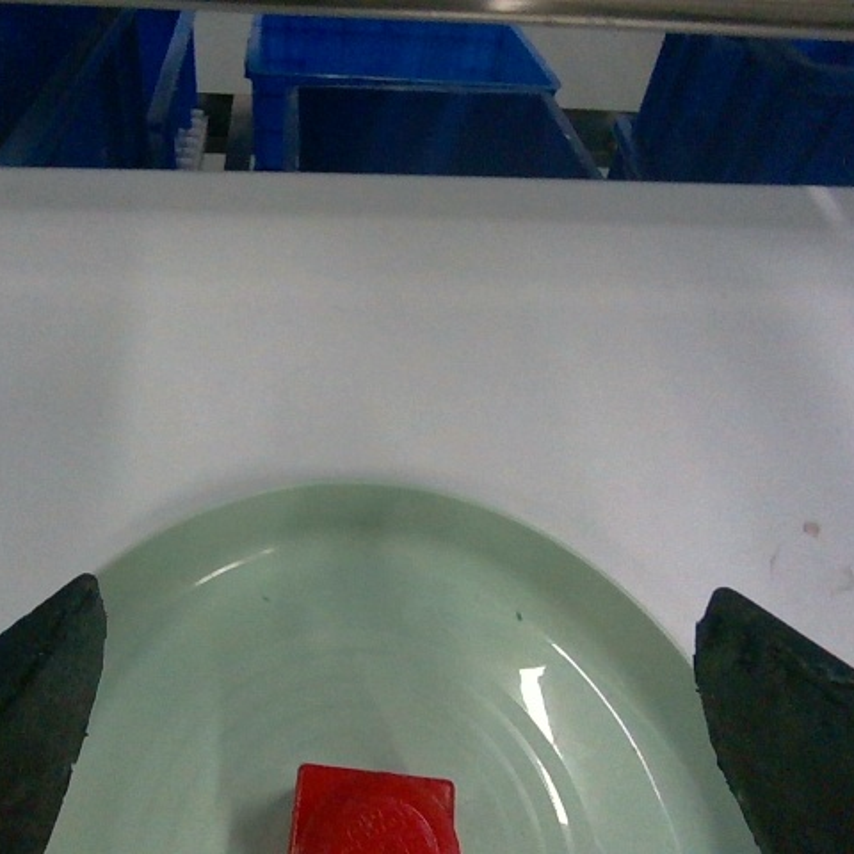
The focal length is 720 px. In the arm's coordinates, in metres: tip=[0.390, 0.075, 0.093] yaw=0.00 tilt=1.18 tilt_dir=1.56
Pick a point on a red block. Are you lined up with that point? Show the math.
Red block: pixel (372, 815)
Going straight down, the gripper lands at: (363, 756)
Gap right in the image ≈ -0.002 m
Gap up in the image ≈ -0.020 m
Image right, in the arm's axes = (cos(yaw), sin(yaw)) = (cos(0.00), sin(0.00)) = (1.000, 0.000)
Image up, in the arm's axes = (-sin(yaw), cos(yaw)) = (0.000, 1.000)
Move = gap right * image right + gap up * image up = -0.002 * (1.000, 0.000) + (-0.020) * (0.000, 1.000) = (-0.002, -0.020) m
Target = tip + move = (0.390, 0.075) + (-0.002, -0.020) = (0.388, 0.055) m
Length of the move = sqrt((-0.002)^2 + (-0.020)^2) = 0.02010 m
Lined up (within 0.02 m)? 0.02010 >= 0.02, so no
